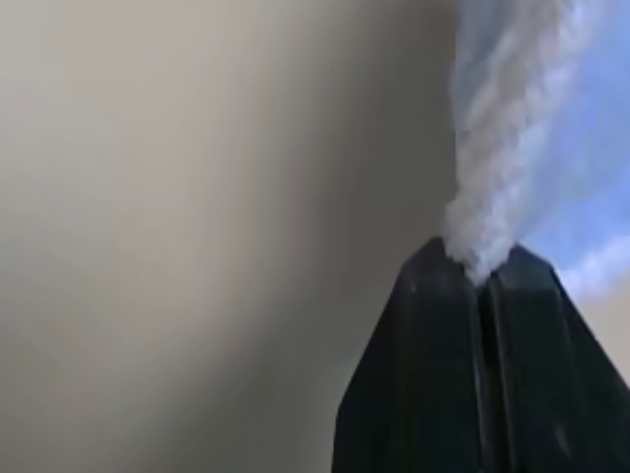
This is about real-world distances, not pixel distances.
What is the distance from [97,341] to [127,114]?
0.150 ft

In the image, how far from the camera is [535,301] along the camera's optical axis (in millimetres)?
95

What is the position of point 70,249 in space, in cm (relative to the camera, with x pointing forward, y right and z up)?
(15.5, -4.2, -0.2)

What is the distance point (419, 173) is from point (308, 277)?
36mm

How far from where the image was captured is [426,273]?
10.1 cm

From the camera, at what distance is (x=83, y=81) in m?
0.170

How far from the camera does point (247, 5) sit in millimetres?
189

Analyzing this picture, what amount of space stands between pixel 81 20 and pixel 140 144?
31 mm

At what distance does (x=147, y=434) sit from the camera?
0.478ft

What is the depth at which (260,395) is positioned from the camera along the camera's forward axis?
0.153 metres

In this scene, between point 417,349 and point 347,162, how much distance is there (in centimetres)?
9.4

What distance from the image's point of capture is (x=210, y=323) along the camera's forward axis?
0.156 metres

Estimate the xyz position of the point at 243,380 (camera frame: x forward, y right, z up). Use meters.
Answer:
(0.153, -0.012, -0.025)

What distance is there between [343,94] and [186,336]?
0.211ft

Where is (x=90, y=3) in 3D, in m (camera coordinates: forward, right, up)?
(0.178, -0.046, 0.048)

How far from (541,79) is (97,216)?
87 millimetres

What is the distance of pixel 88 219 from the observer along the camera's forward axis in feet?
0.518

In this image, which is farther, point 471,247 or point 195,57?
point 195,57

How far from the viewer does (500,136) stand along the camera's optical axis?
0.346ft
